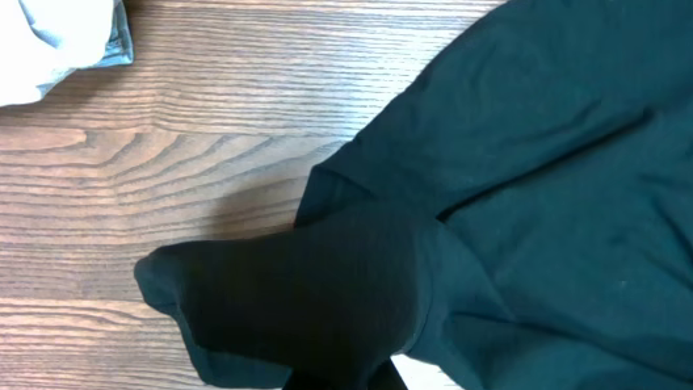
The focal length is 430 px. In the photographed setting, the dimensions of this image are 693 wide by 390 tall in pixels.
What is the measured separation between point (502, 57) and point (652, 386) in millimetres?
269

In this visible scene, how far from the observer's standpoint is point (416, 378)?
31.4 cm

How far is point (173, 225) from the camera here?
1.012 feet

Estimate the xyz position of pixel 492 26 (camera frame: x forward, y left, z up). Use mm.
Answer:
(307, -105, 121)

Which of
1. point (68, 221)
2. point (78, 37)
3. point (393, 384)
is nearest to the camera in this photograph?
point (393, 384)

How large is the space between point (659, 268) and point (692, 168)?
3.06 inches

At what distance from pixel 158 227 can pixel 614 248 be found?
1.100 feet

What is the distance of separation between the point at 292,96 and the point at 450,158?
0.404ft

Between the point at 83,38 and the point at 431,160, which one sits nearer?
the point at 83,38

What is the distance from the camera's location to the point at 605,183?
0.31 meters

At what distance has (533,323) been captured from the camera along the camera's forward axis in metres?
0.31

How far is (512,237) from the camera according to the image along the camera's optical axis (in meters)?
0.31

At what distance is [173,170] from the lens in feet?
1.01

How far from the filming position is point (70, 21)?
0.23m

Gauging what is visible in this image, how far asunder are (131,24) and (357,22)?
0.530 ft

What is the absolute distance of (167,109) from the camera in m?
0.31

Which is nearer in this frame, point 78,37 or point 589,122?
point 78,37

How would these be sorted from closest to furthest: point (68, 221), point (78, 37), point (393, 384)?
point (393, 384) → point (78, 37) → point (68, 221)

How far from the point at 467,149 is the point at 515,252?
84mm

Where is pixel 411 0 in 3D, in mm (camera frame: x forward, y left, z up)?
(312, -47, 141)

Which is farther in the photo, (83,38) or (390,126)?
(390,126)

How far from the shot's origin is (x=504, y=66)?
1.012 ft

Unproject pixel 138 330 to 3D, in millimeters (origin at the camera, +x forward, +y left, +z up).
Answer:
(309, 152, -99)
